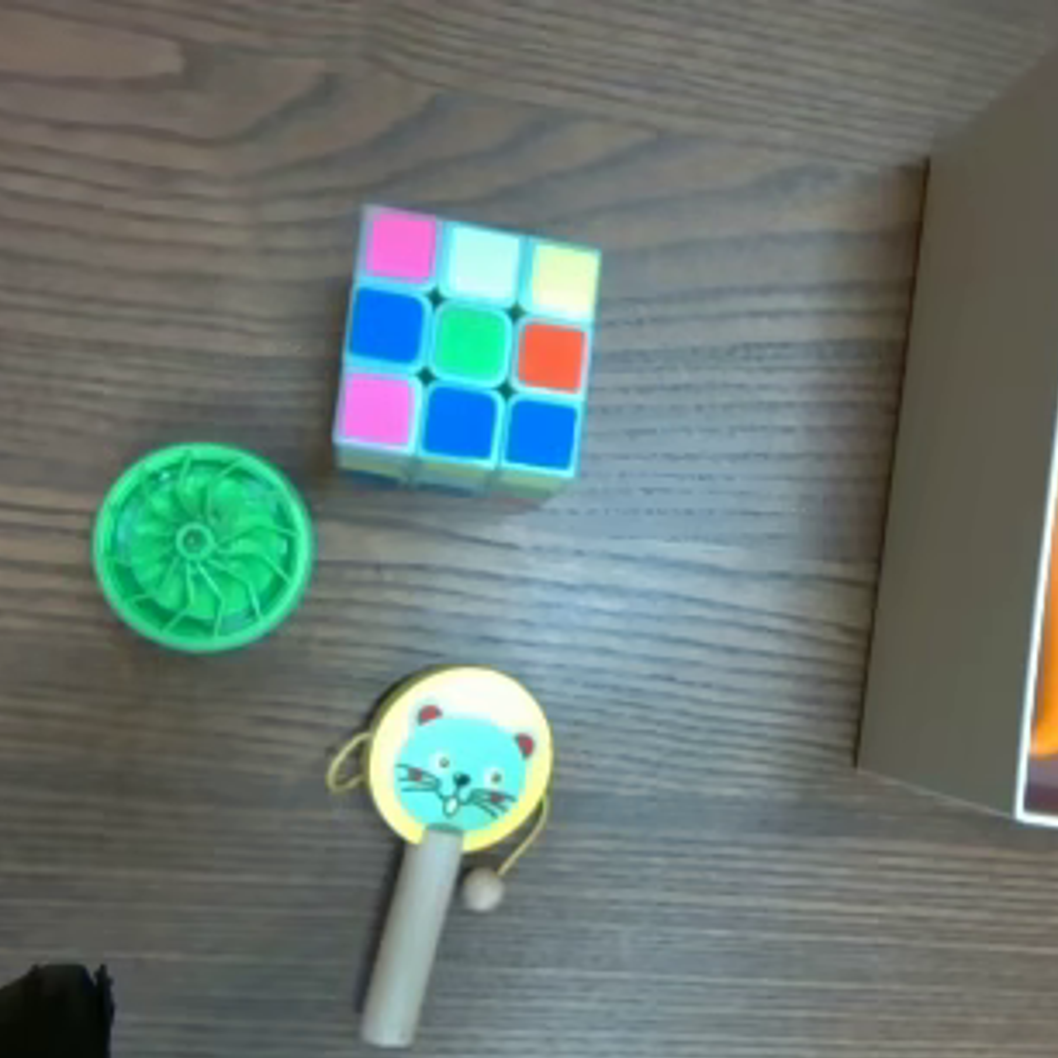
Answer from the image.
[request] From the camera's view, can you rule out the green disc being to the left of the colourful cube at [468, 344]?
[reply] no
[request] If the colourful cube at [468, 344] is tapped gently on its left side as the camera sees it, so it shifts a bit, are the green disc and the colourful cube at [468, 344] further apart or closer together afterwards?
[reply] further apart
